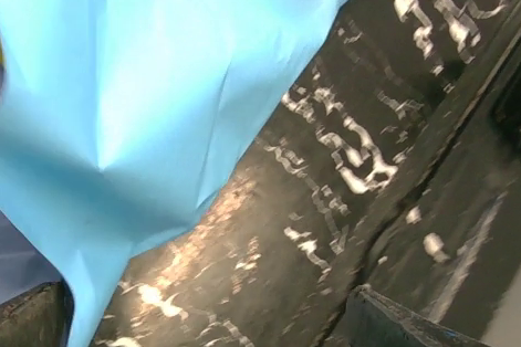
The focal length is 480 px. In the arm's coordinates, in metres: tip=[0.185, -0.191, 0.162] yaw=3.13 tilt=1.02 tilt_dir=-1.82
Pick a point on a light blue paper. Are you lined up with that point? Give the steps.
Light blue paper: pixel (158, 54)
Spot straight below the gripper: (116, 288)
Error right in the image ≈ -0.013 m (measured in the arm's xy plane; from this camera angle, the point appears right of the landing spot)
Error up in the image ≈ 0.079 m
Image right, in the arm's axes = (cos(yaw), sin(yaw)) = (cos(3.13), sin(3.13)) = (-1.000, 0.012)
Image up, in the arm's axes = (-sin(yaw), cos(yaw)) = (-0.012, -1.000)
Move = error right · image right + error up · image up = -0.013 · (-1.000, 0.012) + 0.079 · (-0.012, -1.000) = (0.012, -0.079) m
Goal = tip + move = (0.185, -0.191) + (0.012, -0.079) = (0.197, -0.270) m
Distance to move = √(0.012² + (-0.079)²) = 0.080 m
Lined up (within 0.02 m)? 0.080 ≥ 0.02, so no
